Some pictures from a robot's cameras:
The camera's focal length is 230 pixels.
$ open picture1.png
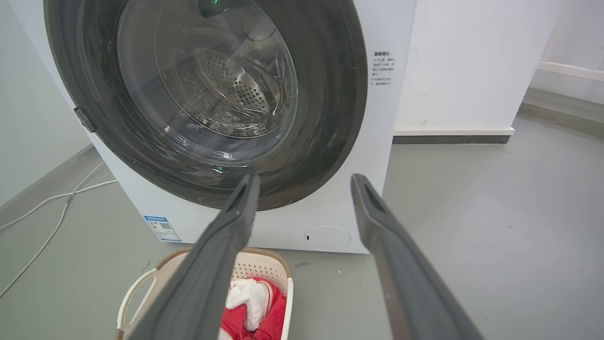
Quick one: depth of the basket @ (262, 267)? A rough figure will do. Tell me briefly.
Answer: 53 cm or so.
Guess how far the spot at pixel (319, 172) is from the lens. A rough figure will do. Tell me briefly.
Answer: That's 41 cm.
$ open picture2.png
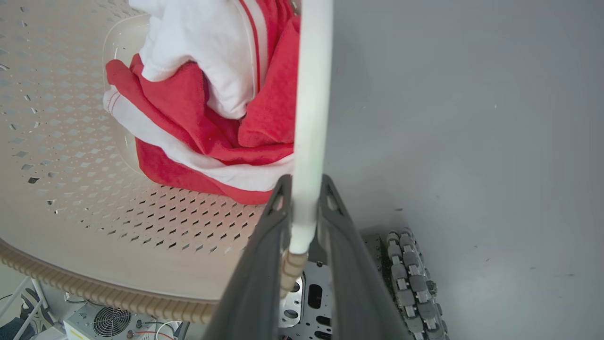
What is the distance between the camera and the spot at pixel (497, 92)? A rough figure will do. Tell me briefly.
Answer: I'd say 33 cm.
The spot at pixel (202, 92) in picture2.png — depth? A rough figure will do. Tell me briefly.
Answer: Roughly 19 cm.
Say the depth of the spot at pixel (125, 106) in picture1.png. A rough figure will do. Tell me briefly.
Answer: Looks like 41 cm.
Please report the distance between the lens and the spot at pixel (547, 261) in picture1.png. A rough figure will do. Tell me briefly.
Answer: Approximately 57 cm.
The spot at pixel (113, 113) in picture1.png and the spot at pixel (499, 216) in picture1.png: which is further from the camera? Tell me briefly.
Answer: The spot at pixel (499, 216) in picture1.png is farther.
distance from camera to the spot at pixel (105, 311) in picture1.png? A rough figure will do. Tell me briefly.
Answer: The spot at pixel (105, 311) in picture1.png sits about 57 cm away.
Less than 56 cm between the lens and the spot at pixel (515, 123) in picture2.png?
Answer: yep
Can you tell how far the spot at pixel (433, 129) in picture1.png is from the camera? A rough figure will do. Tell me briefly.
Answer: 101 cm or so.
